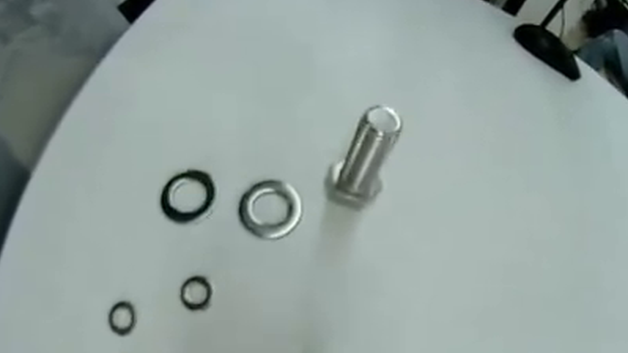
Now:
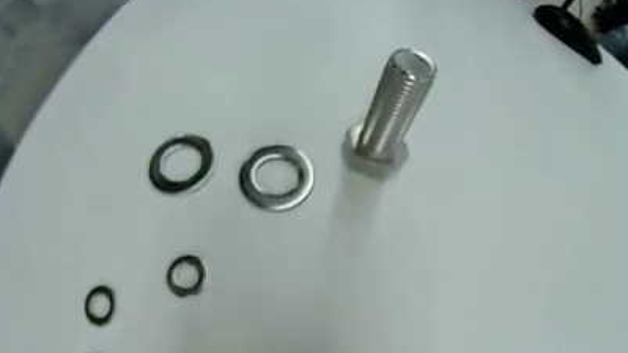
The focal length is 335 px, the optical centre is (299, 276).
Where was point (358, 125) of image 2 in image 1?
[338, 162]
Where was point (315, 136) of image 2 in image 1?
[302, 169]
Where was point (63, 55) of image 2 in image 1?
[70, 82]
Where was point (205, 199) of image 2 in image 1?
[210, 227]
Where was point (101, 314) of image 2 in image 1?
[123, 325]
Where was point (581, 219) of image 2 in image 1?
[545, 235]
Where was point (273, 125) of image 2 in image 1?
[266, 161]
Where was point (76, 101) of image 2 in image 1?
[87, 131]
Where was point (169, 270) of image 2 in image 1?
[181, 288]
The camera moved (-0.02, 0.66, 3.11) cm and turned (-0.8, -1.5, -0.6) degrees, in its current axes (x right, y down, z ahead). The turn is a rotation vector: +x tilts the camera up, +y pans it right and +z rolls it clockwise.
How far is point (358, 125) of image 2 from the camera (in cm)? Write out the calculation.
Match in image 1: (338, 162)
Lens distortion: too large to triangulate
Depth ≈ 16.6 cm
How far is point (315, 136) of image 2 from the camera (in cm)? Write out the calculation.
Match in image 1: (302, 169)
Lens distortion: too large to triangulate
Depth ≈ 16.2 cm
